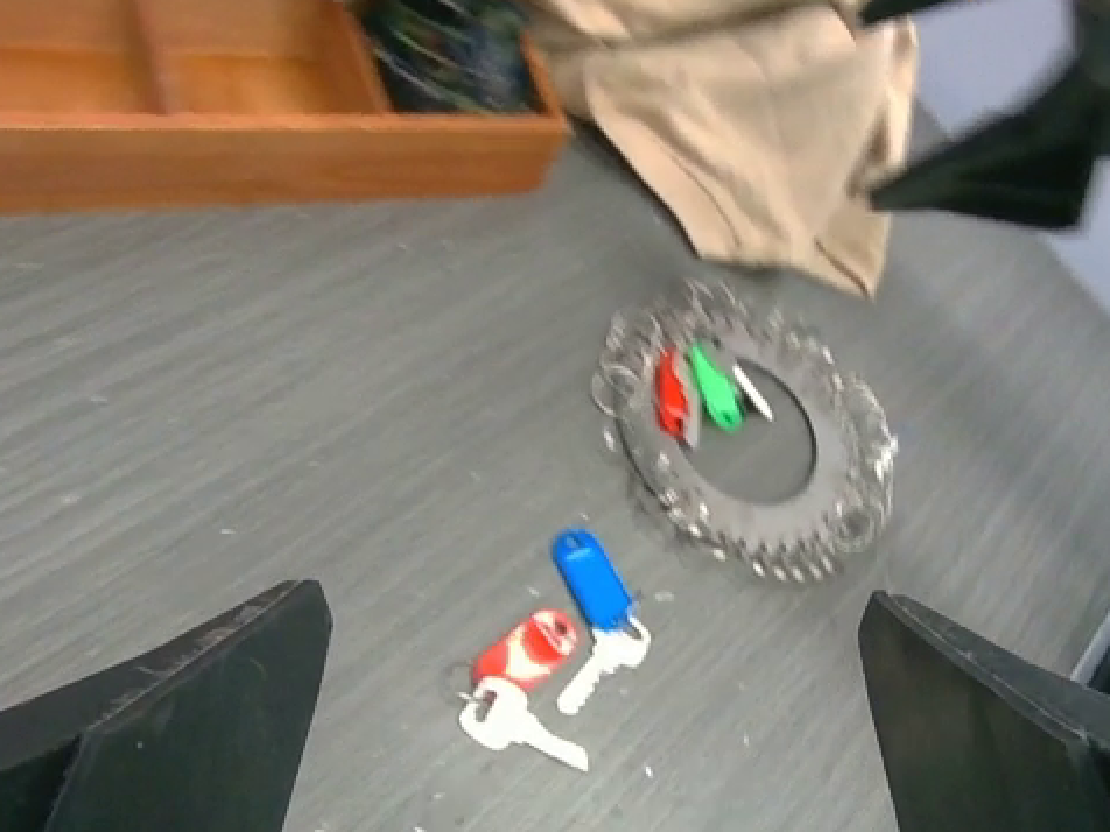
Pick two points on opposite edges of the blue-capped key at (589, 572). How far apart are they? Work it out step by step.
Physical size ≈ 4.8 cm
Endpoints: (567, 530), (618, 627)
Size in the image = √((618 − 567)² + (627 − 530)²) = 110 px
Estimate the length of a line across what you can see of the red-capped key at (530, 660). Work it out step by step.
Physical size ≈ 2.3 cm
Endpoints: (508, 632), (544, 678)
Size in the image = √((544 − 508)² + (678 − 632)²) = 58 px
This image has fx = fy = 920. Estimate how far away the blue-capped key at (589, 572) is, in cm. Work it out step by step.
Distance = focal length × physical size / size in the image = 920 × 4.8 / 110 = 40.1 cm
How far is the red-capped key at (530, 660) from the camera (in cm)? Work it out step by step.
Distance = focal length × physical size / size in the image = 920 × 2.3 / 58 = 36.5 cm
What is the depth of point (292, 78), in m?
0.438
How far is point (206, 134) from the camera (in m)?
0.358
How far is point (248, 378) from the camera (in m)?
0.372
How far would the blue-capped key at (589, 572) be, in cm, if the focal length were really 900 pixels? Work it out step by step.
Distance = focal length × physical size / size in the image = 900 × 4.8 / 110 = 39.3 cm
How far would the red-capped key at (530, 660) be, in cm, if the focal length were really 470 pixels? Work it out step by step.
Distance = focal length × physical size / size in the image = 470 × 2.3 / 58 = 18.6 cm
